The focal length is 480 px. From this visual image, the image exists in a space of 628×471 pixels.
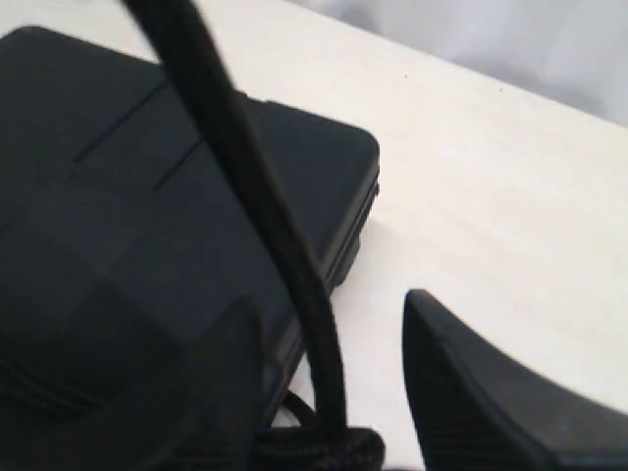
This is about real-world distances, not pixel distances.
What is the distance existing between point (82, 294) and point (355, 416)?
0.390ft

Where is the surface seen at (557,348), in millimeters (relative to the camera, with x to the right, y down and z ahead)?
(116, 63, 232)

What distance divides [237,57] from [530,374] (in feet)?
1.219

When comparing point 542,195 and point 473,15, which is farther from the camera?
point 473,15

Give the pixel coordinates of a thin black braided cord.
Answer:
[256,187]

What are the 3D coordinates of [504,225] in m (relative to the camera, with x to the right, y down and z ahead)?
(0.113, 0.005, 0.288)

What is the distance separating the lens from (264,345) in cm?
15.9

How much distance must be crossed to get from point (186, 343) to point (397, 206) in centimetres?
17.1

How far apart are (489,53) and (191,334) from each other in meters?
0.348

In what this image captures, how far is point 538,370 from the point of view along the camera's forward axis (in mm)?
224

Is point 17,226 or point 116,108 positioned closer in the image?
point 17,226

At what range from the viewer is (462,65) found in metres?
0.417

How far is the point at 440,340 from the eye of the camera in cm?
8.8

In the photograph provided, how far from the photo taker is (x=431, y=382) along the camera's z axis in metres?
0.093

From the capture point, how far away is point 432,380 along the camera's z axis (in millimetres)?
92

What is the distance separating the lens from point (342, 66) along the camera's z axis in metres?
0.404

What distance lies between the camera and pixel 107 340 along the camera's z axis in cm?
15.5

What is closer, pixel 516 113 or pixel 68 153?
pixel 68 153
